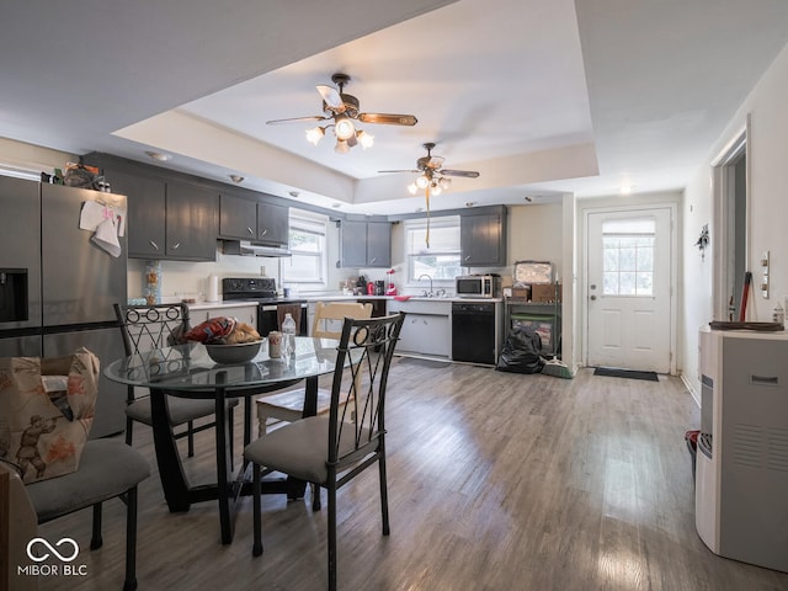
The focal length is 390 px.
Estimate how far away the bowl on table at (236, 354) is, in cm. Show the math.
Edges: (205, 349), (261, 345)
Real size ≈ 26.9 cm
Size in the image = √((261 − 205)² + (349 − 345)²) = 56 px
Distance from the camera = focal length × real size ÷ size in the image = 390 × 26.9 ÷ 56 = 187.3 cm
